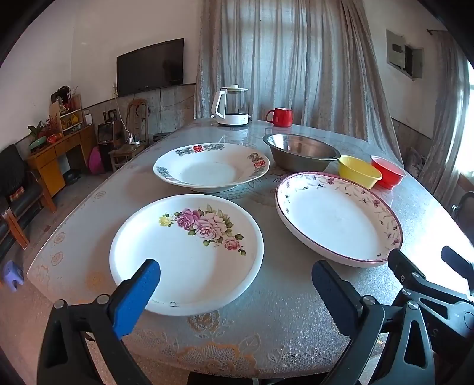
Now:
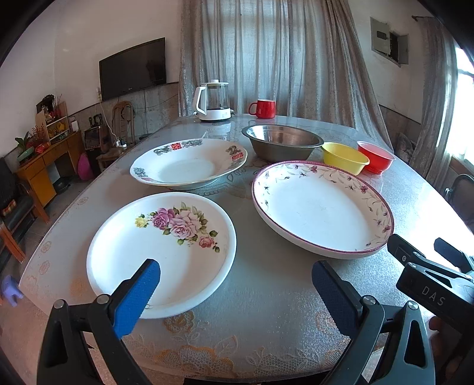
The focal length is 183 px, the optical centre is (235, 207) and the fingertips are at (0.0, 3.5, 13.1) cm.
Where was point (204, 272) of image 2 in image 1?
[231, 273]
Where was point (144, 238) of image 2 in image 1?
[168, 237]
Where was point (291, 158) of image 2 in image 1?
[309, 169]
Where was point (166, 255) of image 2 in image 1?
[192, 255]
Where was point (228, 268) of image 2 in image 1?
[256, 271]
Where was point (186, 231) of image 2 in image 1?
[211, 233]
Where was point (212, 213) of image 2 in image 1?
[238, 217]
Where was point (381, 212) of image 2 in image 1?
[391, 226]
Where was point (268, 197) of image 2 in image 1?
[289, 206]
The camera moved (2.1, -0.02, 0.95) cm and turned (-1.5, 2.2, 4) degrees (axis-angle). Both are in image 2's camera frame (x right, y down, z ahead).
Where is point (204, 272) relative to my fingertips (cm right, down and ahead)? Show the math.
Match in image 1: (231, 273)
Lens distortion: too large to triangulate
Estimated depth ~ 15.3 cm
Right of the camera ~ -2.7 cm
Down from the camera ~ 5.8 cm
From the fingertips = (right, down, depth) - fingertips = (-2.7, 5.8, 15.3) - (0.0, 3.5, 13.1) = (-2.7, 2.3, 2.2) cm
Would the fingertips close on that exact spot? no
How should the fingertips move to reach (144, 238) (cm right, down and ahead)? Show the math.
Match in image 1: (168, 237)
Lens distortion: too large to triangulate
Estimated depth ~ 18.3 cm
Right of the camera ~ -10.1 cm
Down from the camera ~ 3.5 cm
From the fingertips = (right, down, depth) - fingertips = (-10.1, 3.5, 18.3) - (0.0, 3.5, 13.1) = (-10.1, 0.0, 5.2) cm
Would the fingertips close on that exact spot? no
